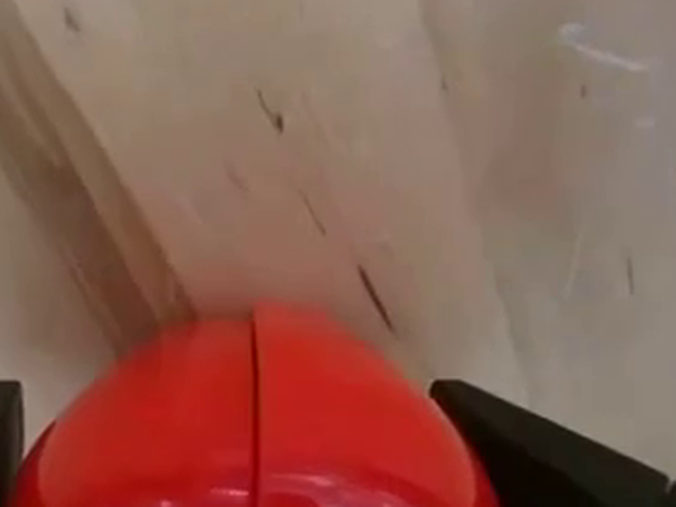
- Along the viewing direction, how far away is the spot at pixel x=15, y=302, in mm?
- 110 millimeters, roughly.
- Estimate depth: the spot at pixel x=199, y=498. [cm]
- About 7.0 centimeters.
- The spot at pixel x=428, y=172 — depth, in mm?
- Estimated at 112 millimeters.
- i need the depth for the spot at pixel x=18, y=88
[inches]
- Estimated at 3.8 inches.
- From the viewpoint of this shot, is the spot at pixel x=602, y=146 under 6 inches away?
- Yes.
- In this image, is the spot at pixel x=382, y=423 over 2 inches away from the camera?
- Yes.
